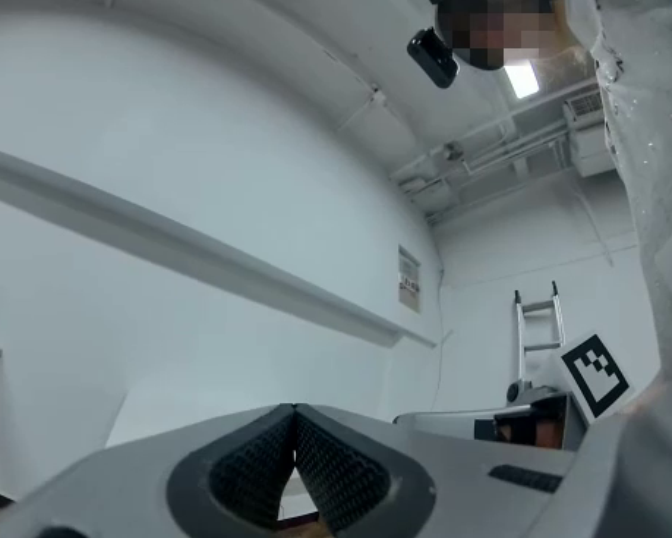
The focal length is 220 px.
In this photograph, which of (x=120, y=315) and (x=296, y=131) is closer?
(x=120, y=315)

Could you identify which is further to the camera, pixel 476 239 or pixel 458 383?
pixel 476 239

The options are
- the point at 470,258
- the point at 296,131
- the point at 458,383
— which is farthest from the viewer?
the point at 470,258

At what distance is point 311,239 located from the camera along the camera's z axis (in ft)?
4.363

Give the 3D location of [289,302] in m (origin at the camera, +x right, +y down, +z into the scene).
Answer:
(-0.277, 0.200, 1.285)

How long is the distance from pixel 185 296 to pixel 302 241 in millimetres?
704

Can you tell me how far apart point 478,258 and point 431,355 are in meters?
1.209

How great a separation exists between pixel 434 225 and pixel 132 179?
3.246 m

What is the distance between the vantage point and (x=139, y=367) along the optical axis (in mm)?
630

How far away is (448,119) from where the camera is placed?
1.984 m

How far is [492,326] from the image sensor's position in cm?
197.1

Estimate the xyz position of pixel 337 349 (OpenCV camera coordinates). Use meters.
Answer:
(0.021, 0.548, 1.454)

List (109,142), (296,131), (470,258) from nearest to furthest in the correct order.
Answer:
(109,142) → (296,131) → (470,258)

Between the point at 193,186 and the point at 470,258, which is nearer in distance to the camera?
the point at 193,186

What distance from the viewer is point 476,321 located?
211.1 centimetres

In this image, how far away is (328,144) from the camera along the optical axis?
1838 millimetres

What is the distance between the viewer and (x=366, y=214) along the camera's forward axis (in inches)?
74.31

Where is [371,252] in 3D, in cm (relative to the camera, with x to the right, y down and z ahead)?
(27.5, -12.7, 175.7)

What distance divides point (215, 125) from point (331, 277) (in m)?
1.156

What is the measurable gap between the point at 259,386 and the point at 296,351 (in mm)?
304

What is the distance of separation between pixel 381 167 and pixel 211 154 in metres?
1.916

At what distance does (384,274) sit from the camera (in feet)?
5.929

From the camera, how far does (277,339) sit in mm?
1157
